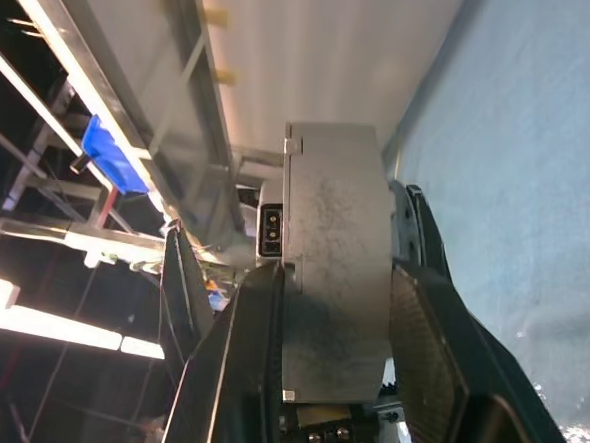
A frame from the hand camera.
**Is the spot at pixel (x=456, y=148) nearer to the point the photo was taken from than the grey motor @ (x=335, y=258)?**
No.

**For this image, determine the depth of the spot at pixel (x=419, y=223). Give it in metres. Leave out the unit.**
0.130

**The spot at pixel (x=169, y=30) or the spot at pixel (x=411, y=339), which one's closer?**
spot at pixel (x=411, y=339)

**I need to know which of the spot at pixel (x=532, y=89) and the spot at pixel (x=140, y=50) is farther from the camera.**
spot at pixel (x=140, y=50)

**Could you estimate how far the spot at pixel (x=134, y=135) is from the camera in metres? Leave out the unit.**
0.558

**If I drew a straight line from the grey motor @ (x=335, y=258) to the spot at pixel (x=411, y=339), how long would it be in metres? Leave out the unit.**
0.024

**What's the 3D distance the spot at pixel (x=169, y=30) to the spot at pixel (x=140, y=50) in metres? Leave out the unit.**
0.076

